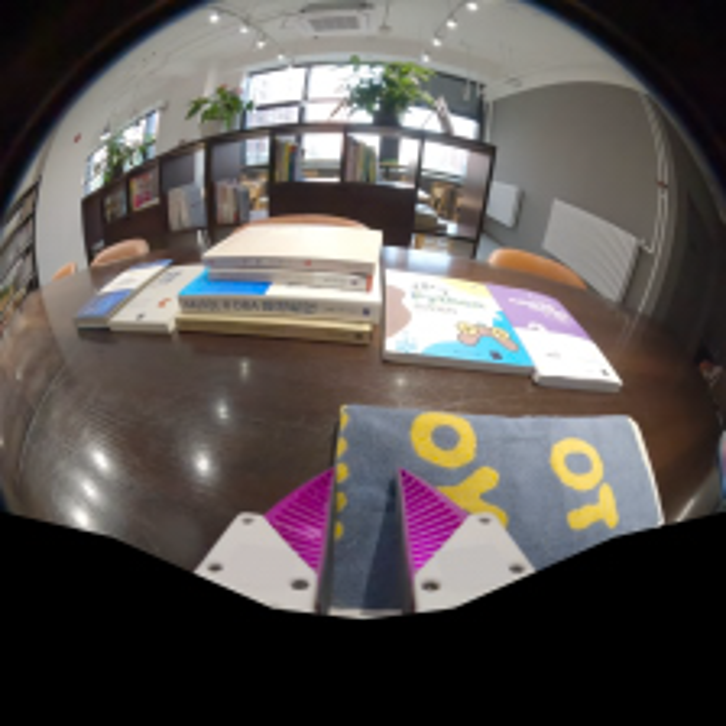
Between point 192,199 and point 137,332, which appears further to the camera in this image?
point 192,199

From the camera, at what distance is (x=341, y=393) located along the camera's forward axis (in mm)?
266

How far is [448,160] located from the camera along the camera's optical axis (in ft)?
13.874

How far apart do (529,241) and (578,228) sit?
1216 millimetres

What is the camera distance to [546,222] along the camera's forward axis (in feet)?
8.897

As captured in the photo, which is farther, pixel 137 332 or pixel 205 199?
pixel 205 199

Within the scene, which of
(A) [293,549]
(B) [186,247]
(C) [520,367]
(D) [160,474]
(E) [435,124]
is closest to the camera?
(A) [293,549]

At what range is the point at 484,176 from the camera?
1138mm

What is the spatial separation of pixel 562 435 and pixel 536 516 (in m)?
0.096

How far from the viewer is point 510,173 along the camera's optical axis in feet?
10.902

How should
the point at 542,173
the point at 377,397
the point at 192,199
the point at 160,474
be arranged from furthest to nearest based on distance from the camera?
the point at 542,173 → the point at 192,199 → the point at 377,397 → the point at 160,474

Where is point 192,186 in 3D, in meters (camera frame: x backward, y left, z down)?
(-1.255, 1.063, -1.095)

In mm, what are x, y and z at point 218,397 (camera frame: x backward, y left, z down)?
(-248, 140, 34)

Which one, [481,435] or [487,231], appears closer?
[481,435]

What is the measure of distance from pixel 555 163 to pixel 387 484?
13.120 ft

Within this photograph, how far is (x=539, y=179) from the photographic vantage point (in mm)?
2614

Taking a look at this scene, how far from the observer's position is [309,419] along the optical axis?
0.786ft

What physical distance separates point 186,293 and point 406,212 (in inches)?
48.11

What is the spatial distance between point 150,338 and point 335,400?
0.279 meters

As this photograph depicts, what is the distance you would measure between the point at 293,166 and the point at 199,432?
1.462m

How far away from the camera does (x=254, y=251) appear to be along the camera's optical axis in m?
0.319

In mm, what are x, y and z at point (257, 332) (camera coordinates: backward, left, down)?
(-321, 126, -36)

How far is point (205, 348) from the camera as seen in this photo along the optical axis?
0.300 meters
